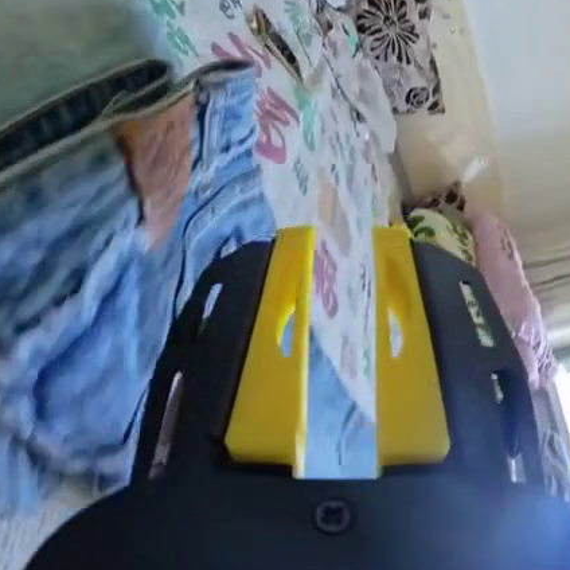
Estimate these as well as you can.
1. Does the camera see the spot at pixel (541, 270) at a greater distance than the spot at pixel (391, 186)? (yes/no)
yes
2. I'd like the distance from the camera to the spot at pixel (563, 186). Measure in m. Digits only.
1.82
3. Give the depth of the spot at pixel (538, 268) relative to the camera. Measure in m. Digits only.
1.82
